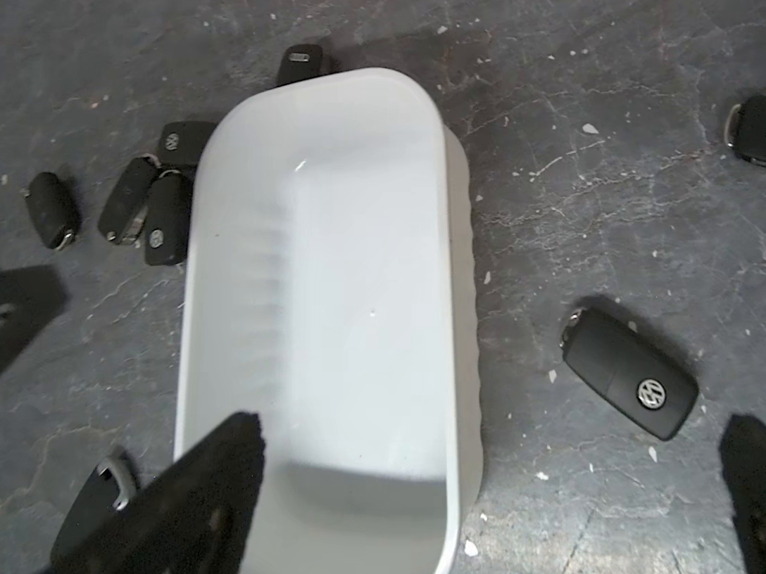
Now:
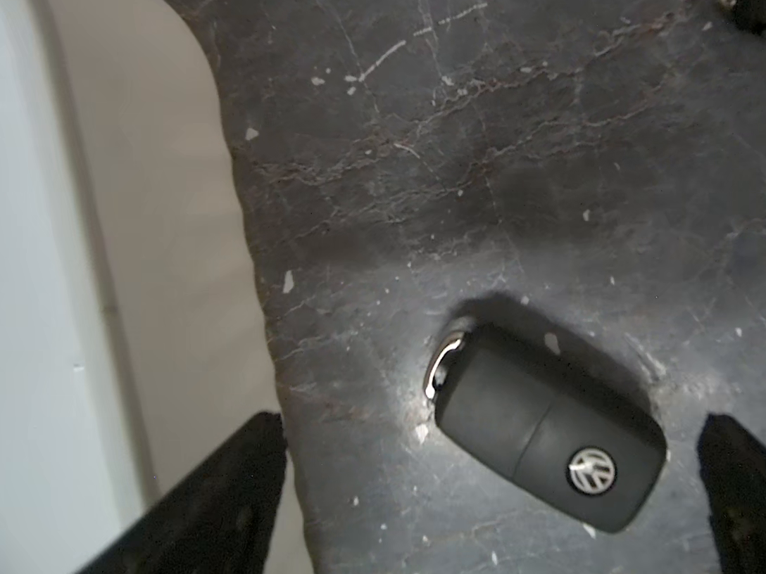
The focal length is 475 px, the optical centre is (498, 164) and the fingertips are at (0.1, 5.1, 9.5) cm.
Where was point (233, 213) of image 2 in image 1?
[469, 234]
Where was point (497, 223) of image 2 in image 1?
[604, 254]
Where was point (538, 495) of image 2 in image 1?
[619, 407]
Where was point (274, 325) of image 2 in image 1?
[478, 300]
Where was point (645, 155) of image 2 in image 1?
[688, 222]
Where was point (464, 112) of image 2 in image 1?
[589, 194]
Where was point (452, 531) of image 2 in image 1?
[565, 444]
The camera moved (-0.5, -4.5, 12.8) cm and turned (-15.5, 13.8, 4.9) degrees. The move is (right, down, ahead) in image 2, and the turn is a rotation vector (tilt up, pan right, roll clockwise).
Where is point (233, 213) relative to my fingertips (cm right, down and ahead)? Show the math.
Match in image 1: (469, 234)
Lens distortion: small
Without the rotation = (469, 234) rotated by (15.5, -13.8, -4.9) degrees = (351, 112)
Disparity in x = 351 - 233 = 118 px
Pixels from centre = 351 - 498 = -147 px
Depth = (focal length × move right - pixels from centre × move ahead) / disparity = (475 × (-0.5) - (-147) × 12.8) / 118 = (-237.5 - (-1881.6)) / 118 = 1644.1 / 118 = 13.9 cm
Right of the camera = (x - centre x) × depth / focal length = (233 - 498) × 13.9 / 475 = -7.8 cm
Down from the camera = (y - centre y) × depth / focal length = (213 - 164) × 13.9 / 475 = 1.4 cm
From the fingertips = (right, down, depth) - fingertips = (-7.8, 1.4, 13.9) - (0.1, 5.1, 9.5) = (-7.9, -3.7, 4.4) cm
Between the fingers? no
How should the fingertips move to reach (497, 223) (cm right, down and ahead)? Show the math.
Match in image 1: (604, 254)
Lens distortion: small
Without the rotation = (604, 254) rotated by (15.5, -13.8, -4.9) degrees = (488, 119)
Disparity in y = 119 - 223 = -104 px
Pixels from centre = 119 - 164 = -45 px
Depth = (focal length × move down - pixels from centre × move ahead) / disparity = (475 × (-4.5) - (-45) × 12.8) / (-104) = (-2137.5 - (-576)) / (-104) = -1561.5 / (-104) = 15.0 cm
Right of the camera ≈ 0.0 cm
Down from the camera ≈ 1.7 cm
From the fingertips = (right, down, depth) - fingertips = (0.0, 1.7, 15.0) - (0.1, 5.1, 9.5) = (-0.1, -3.4, 5.5) cm
Between the fingers? no
